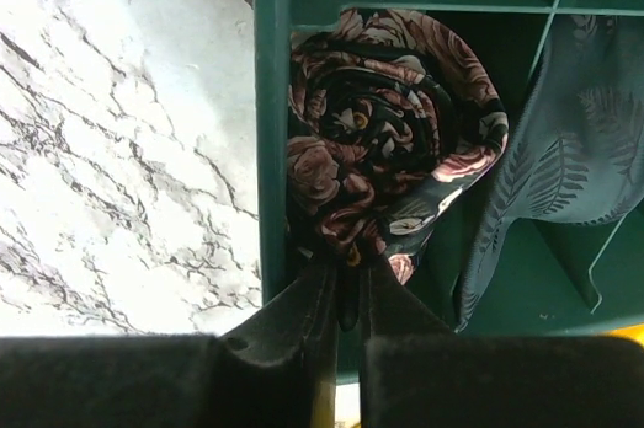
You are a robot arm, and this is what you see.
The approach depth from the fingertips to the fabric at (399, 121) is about 1.6 centimetres.
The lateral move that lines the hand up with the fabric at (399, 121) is 1.3 centimetres to the right.
